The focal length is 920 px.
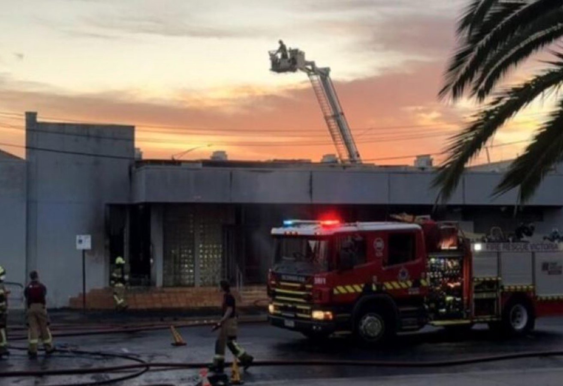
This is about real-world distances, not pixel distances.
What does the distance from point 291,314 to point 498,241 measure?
5.60 m

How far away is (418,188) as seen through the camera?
3278 centimetres

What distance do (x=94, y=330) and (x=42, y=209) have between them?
390 inches

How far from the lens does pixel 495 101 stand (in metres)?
10.5

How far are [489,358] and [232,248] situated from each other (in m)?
17.4

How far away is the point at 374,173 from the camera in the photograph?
32.4 m

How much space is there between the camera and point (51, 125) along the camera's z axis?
3142cm

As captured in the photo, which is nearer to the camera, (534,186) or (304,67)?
(534,186)

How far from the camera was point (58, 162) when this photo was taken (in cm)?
3136

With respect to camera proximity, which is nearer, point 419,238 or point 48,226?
point 419,238

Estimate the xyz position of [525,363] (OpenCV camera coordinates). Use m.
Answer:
(4.44, 3.12, 16.77)

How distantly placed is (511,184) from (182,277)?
23.4 meters

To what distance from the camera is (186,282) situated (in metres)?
32.5

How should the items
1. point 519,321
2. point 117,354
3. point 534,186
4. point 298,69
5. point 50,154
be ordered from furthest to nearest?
point 298,69 → point 50,154 → point 519,321 → point 117,354 → point 534,186

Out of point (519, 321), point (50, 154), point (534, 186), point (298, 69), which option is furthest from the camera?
point (298, 69)

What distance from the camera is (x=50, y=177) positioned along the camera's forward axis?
31.2 meters

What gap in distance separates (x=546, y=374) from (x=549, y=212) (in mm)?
20829

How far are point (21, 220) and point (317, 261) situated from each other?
1490 cm

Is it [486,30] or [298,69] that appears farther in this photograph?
[298,69]

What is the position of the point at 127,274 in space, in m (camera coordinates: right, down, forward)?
(-5.37, 2.87, 32.19)

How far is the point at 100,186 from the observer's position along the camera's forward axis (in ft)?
105

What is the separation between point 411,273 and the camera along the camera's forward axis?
19.8m

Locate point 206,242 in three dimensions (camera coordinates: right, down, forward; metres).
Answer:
(-2.67, 1.78, 32.88)
